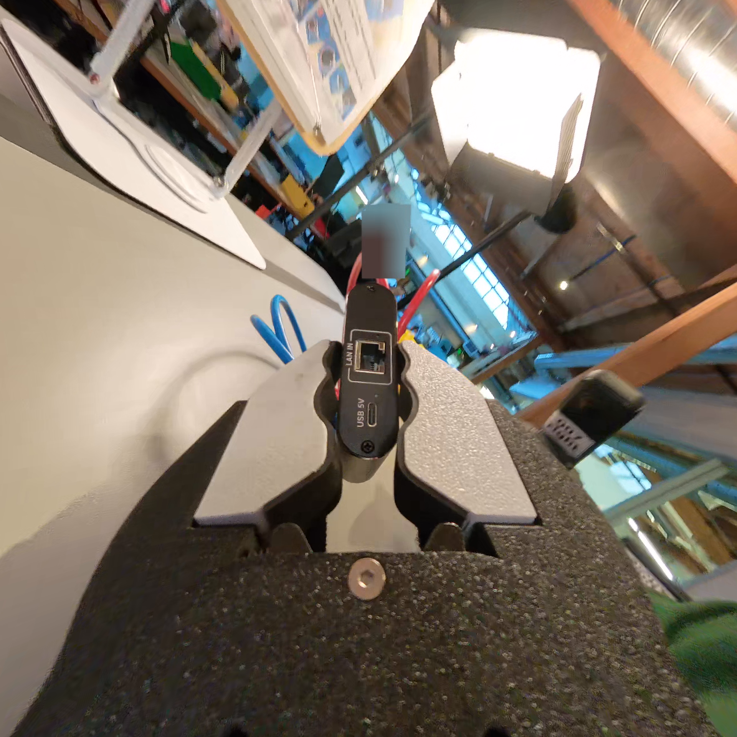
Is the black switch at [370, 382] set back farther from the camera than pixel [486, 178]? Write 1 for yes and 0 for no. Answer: 0
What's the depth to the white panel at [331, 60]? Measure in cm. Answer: 36.0
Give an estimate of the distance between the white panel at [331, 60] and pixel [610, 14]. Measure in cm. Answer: 261.2
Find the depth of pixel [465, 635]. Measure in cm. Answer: 4.4
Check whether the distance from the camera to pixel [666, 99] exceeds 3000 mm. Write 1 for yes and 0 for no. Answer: 0
